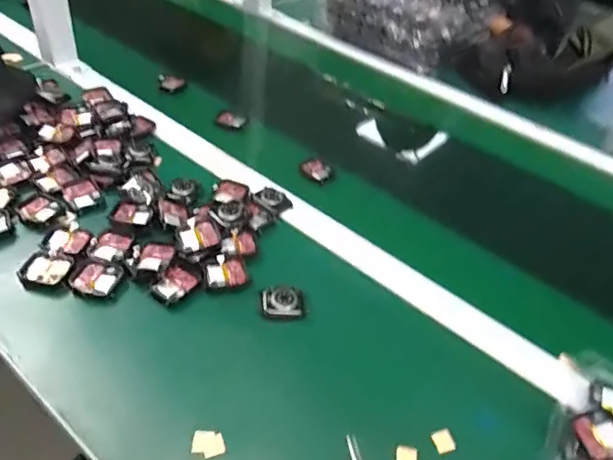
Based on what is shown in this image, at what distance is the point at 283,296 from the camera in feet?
1.63

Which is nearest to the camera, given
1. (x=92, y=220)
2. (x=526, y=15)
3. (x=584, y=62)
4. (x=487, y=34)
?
(x=92, y=220)

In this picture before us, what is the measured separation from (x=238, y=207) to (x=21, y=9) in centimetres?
74.0

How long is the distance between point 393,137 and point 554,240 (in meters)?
0.36

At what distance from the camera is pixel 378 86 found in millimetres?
1013

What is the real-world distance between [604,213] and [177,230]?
687 millimetres

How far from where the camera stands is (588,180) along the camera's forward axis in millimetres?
829

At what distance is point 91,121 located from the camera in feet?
2.19

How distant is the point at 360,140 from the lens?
1089mm

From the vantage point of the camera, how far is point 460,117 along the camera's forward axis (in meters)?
0.95

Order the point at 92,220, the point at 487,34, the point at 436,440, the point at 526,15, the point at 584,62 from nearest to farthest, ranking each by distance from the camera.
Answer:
the point at 436,440 → the point at 92,220 → the point at 584,62 → the point at 487,34 → the point at 526,15

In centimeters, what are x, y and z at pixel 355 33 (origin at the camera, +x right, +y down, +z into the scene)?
(9.8, -38.8, 102.1)

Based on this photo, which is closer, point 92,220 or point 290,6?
point 92,220

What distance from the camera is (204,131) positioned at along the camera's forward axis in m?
0.80

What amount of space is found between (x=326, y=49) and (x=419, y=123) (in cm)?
23.6

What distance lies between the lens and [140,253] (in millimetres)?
509

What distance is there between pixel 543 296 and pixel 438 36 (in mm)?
528

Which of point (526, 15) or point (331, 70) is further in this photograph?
point (526, 15)

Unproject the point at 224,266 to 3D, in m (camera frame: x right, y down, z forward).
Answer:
(-0.082, 0.037, 0.518)

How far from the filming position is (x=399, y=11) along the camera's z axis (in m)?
0.95

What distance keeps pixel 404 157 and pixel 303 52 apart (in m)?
0.29

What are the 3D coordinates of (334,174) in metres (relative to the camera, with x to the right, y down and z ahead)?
(0.037, -0.074, 0.680)

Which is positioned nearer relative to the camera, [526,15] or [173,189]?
[173,189]
